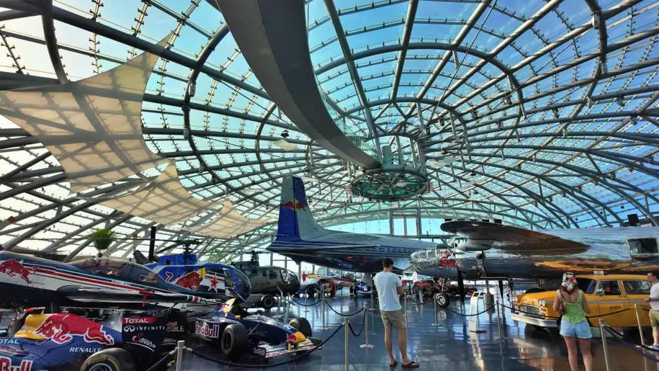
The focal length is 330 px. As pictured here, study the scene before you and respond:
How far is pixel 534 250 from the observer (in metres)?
15.6

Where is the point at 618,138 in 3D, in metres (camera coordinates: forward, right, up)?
(32.34, 28.06, 4.54)

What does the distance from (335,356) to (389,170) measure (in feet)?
59.4

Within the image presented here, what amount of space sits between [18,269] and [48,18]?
1021 centimetres

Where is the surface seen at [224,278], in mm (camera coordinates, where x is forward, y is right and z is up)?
(16250, -5140, -4543)

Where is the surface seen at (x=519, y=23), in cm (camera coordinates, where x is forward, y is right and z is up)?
(1741, 992, 847)

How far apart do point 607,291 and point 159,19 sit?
20117 mm

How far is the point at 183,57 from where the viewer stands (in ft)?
56.3

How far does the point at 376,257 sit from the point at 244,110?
14651 mm

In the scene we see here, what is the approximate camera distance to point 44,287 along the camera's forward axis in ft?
31.0

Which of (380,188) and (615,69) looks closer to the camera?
(615,69)

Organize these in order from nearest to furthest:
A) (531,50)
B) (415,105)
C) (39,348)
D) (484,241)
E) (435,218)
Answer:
(39,348) → (484,241) → (531,50) → (415,105) → (435,218)

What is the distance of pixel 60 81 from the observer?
15969 millimetres

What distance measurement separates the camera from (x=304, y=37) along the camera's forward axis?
1041cm

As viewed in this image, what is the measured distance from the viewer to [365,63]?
20609 mm

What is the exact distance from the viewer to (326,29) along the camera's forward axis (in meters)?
17.3

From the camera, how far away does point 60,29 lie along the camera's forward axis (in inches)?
553

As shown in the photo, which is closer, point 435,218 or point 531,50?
point 531,50

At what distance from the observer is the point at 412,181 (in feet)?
90.4

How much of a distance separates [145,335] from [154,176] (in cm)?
1766

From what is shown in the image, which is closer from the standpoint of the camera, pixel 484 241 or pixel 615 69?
pixel 484 241

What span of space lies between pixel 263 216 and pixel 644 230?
146 ft

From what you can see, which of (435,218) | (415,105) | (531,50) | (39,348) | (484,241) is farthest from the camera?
(435,218)
